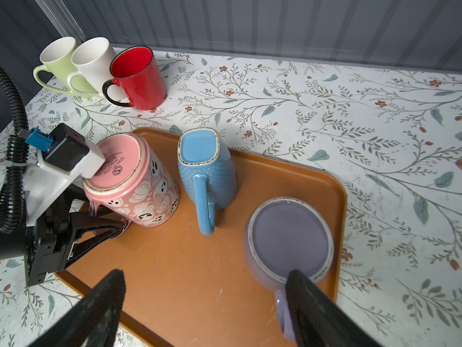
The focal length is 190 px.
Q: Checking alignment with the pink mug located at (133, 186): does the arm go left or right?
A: left
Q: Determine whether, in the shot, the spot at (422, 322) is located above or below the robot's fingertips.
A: below
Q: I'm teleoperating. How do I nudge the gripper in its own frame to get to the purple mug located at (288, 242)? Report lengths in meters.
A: right by 0.078m, down by 0.050m, forward by 0.069m
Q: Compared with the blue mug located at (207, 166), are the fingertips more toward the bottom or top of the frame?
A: bottom
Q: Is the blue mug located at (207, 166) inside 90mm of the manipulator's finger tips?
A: nope
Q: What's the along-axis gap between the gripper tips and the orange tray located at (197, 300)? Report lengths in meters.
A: approximately 0.088m
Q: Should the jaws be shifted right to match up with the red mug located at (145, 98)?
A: nope
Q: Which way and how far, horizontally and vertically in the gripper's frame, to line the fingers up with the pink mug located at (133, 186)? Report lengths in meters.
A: left by 0.077m, down by 0.025m
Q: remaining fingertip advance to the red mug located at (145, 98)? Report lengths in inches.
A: approximately 13.9in
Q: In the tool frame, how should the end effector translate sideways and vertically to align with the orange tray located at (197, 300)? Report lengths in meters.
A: left by 0.008m, down by 0.162m
